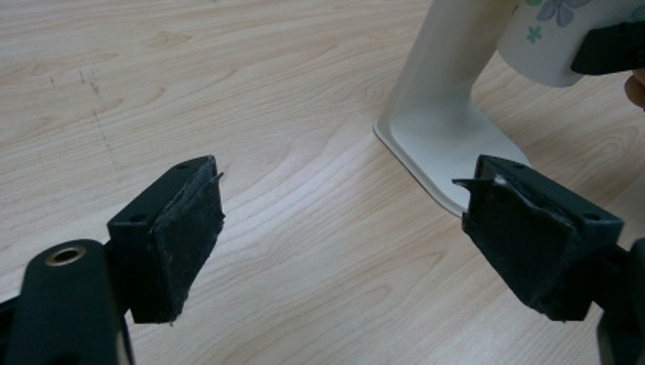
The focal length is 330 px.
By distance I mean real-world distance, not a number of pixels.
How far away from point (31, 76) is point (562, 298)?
360 millimetres

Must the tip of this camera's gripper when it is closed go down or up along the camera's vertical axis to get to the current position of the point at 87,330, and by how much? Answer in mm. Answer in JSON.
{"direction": "down", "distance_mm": 28}

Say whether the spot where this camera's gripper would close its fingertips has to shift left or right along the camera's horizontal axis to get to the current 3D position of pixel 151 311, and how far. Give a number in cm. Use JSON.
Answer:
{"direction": "left", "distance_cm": 4.4}

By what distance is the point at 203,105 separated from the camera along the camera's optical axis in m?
0.273

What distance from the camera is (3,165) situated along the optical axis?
21.6 centimetres

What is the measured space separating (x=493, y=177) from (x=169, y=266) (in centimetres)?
8.7

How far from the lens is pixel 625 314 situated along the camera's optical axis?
62 mm

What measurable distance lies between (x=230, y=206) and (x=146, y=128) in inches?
3.75

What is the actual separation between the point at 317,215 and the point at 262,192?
0.139 feet

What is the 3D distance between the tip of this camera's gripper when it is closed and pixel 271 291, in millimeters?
120

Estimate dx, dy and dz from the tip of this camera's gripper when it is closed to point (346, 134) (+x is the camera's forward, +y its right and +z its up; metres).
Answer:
(0.173, 0.015, 0.036)

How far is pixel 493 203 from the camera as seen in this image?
9.2cm

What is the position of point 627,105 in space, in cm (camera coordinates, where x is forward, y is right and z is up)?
(37.7, 35.1, 8.9)

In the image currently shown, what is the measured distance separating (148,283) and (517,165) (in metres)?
0.101

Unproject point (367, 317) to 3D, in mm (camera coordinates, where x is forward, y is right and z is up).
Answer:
(199, 27, -81)

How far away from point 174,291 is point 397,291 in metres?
0.164

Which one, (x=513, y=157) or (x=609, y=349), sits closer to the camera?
(x=609, y=349)

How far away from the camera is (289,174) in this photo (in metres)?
0.249

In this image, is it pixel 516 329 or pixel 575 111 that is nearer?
pixel 516 329

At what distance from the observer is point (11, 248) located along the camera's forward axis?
189 mm

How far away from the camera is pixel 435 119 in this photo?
11.33 inches

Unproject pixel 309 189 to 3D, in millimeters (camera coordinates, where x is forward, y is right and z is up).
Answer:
(244, -10, -5)

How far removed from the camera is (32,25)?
29.5 cm

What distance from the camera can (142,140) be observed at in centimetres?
24.4

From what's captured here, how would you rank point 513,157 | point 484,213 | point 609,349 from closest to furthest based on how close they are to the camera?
point 609,349 → point 484,213 → point 513,157

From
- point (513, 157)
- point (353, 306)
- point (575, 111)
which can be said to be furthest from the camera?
point (575, 111)
